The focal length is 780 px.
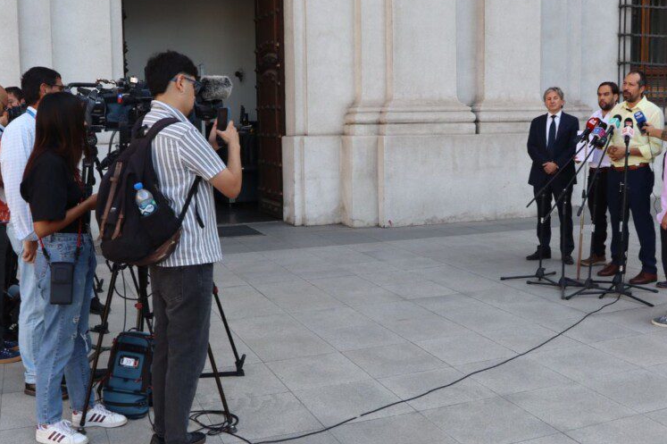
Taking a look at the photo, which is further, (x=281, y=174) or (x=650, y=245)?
(x=281, y=174)

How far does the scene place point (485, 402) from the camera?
4362 mm

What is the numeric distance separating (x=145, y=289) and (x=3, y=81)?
553 cm

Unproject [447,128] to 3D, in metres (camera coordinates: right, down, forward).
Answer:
(1.59, -1.30, 10.89)

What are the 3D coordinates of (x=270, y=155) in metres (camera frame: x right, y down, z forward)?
(-0.95, -1.00, 11.76)

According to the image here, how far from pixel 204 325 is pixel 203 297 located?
14cm

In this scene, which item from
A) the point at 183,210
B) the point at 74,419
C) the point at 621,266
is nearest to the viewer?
the point at 183,210

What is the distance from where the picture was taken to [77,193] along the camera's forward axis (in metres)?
3.77

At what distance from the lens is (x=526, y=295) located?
680 centimetres

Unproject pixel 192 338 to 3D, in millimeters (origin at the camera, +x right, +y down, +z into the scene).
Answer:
(-622, 511, 3426)

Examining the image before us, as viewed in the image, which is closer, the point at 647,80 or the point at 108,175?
the point at 108,175

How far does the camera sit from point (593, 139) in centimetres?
668

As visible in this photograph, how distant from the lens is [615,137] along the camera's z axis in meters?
7.19

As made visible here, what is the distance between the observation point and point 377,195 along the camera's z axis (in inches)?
423

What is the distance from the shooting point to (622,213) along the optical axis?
6.92 metres

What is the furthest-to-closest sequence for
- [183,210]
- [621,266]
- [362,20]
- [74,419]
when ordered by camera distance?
[362,20], [621,266], [74,419], [183,210]

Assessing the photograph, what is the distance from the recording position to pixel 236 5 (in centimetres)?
1590

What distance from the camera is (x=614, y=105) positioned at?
7887 millimetres

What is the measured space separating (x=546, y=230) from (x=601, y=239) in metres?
0.62

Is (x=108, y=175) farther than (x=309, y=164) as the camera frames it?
No

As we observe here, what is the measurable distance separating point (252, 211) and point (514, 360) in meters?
8.22

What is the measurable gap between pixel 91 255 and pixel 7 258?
2.17 meters

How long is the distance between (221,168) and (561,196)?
4.75 metres
